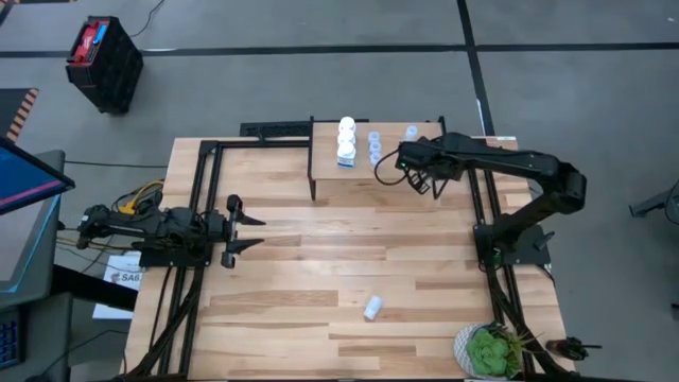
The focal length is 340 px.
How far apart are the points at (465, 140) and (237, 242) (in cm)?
58.1
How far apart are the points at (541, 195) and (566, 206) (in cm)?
8.9
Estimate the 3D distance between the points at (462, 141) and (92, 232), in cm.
95.4
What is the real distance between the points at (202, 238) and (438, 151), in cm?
60.4
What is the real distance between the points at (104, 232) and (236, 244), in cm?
39.8
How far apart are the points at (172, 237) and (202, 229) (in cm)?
7.1
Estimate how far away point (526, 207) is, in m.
0.811
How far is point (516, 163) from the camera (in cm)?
66.2
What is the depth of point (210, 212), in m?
0.815
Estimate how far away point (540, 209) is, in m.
0.753
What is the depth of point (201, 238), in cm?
84.7
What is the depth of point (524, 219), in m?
0.811
